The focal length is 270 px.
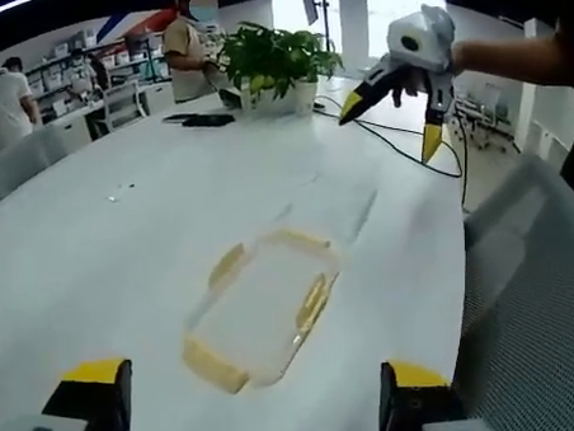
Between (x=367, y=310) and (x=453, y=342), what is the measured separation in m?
0.102

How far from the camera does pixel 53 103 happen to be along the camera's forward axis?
3214 millimetres

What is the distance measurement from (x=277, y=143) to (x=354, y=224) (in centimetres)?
33.6

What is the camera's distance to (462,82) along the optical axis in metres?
3.018

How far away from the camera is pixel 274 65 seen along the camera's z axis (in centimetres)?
71.9

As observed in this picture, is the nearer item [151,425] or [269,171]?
[151,425]

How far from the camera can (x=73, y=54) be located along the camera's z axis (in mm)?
3172

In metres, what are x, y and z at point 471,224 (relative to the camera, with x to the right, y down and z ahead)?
(0.306, 0.007, 0.366)

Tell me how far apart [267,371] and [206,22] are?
2.119 meters

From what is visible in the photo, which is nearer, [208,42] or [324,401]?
[324,401]

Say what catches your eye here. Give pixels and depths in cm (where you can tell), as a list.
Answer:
- grey mesh chair (547, 332)
- white desk (109, 257): 30.9 cm

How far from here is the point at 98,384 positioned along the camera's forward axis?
0.207 feet

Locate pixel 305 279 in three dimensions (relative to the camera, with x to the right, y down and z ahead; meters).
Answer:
(0.020, 0.068, 0.283)

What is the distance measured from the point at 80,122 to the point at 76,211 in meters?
2.598

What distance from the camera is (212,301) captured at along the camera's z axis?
257 millimetres

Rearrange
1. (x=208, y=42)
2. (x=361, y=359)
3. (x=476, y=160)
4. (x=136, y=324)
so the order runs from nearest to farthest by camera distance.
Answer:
(x=361, y=359) < (x=136, y=324) < (x=208, y=42) < (x=476, y=160)

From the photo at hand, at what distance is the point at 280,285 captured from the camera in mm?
277

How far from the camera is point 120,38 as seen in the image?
3782 millimetres
